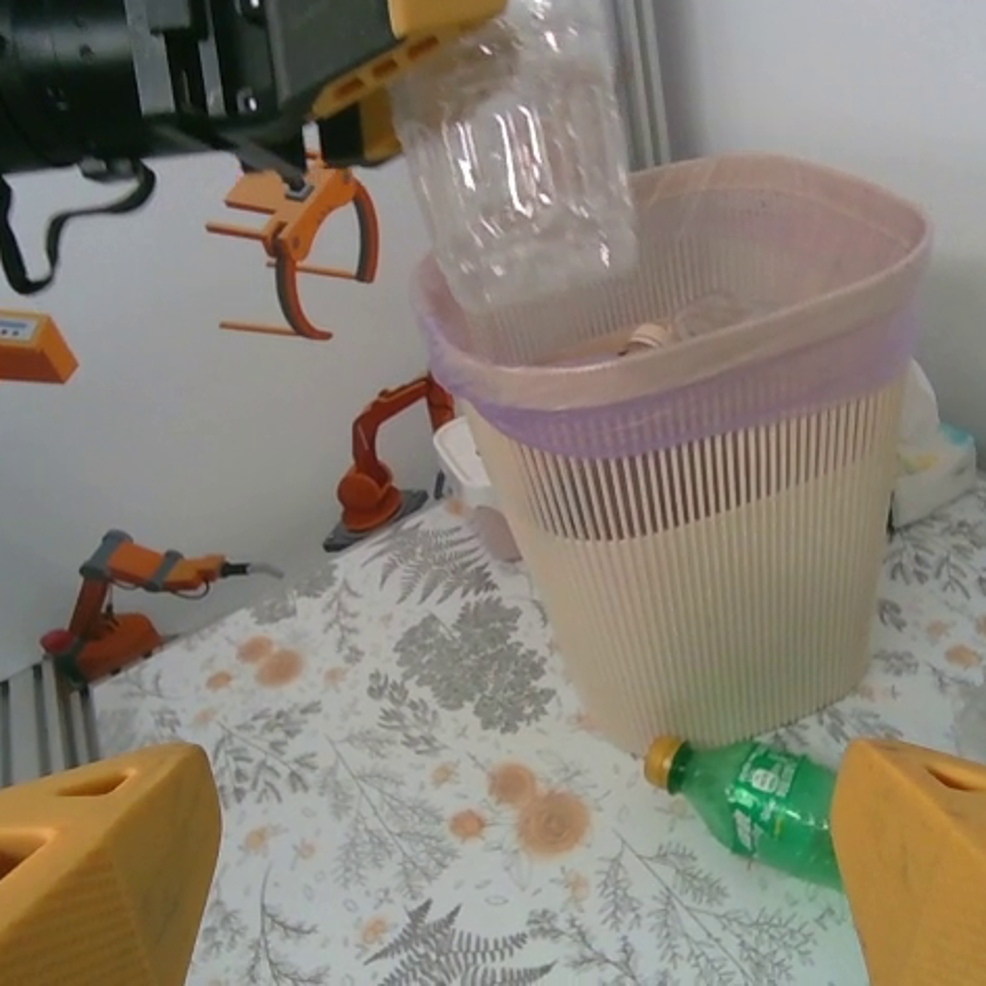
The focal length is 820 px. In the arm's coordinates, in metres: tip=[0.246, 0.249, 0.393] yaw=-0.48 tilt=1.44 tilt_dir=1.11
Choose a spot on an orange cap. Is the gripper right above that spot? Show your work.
Orange cap: pixel (661, 761)
Spot straight below the gripper: below the image
Error right in the image ≈ 0.015 m
Error up in the image ≈ 0.249 m
Image right, in the arm's axes = (cos(yaw), sin(yaw)) = (cos(-0.48), sin(-0.48)) = (0.887, -0.462)
Image up, in the arm's axes = (-sin(yaw), cos(yaw)) = (0.462, 0.887)
Move = error right × image right + error up × image up = 0.015 × (0.887, -0.462) + 0.249 × (0.462, 0.887) = (0.128, 0.214) m
Goal = tip + move = (0.246, 0.249) + (0.128, 0.214) = (0.374, 0.463) m
Distance to move = √(0.128² + 0.214²) = 0.249 m
Lined up (within 0.02 m)? 0.249 ≥ 0.02, so no
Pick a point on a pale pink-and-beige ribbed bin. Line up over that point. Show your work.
Pale pink-and-beige ribbed bin: pixel (728, 549)
Spot straight below the gripper: below the image
Error right in the image ≈ 0.066 m
Error up in the image ≈ 0.268 m
Image right, in the arm's axes = (cos(yaw), sin(yaw)) = (cos(-0.48), sin(-0.48)) = (0.887, -0.462)
Image up, in the arm's axes = (-sin(yaw), cos(yaw)) = (0.462, 0.887)
Move = error right × image right + error up × image up = 0.066 × (0.887, -0.462) + 0.268 × (0.462, 0.887) = (0.182, 0.207) m
Goal = tip + move = (0.246, 0.249) + (0.182, 0.207) = (0.428, 0.456) m
Distance to move = √(0.182² + 0.207²) = 0.276 m
Lined up to begin with (within 0.02 m)? 0.276 ≥ 0.02, so no
